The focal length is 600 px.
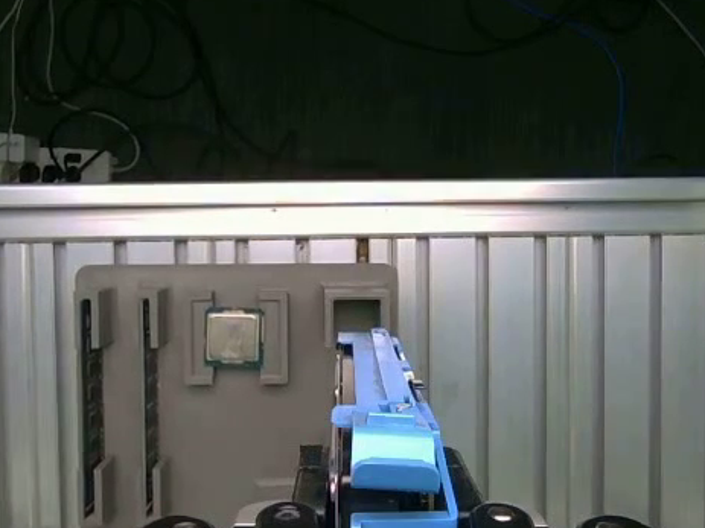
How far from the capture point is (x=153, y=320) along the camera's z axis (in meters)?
0.369

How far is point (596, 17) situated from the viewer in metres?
1.239

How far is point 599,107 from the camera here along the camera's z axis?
125.4 cm

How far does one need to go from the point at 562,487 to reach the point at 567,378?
7.6cm

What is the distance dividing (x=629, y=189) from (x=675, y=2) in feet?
3.602

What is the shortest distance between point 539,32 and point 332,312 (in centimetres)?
108.1

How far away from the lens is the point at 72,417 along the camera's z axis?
0.402 m

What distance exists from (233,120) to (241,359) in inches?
36.58

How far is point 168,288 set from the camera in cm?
38.5

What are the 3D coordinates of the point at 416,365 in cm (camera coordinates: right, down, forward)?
(4.3, 6.9, 41.0)

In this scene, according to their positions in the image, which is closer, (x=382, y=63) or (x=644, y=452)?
(x=644, y=452)

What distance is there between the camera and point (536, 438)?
41.5 cm

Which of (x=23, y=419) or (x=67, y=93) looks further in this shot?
(x=67, y=93)

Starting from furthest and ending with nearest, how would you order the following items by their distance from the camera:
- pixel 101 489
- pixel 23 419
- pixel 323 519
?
pixel 23 419, pixel 101 489, pixel 323 519

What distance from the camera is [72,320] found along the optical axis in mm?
397

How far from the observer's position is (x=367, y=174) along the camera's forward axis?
1242mm

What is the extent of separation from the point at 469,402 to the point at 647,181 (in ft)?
0.630

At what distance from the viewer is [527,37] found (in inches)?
48.67

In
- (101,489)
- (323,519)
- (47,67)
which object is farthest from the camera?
(47,67)

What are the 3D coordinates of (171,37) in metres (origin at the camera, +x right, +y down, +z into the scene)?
(-0.371, -0.465, 1.209)

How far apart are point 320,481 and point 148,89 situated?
123.5 cm

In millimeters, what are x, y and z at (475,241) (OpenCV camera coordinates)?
(83, -16, 407)
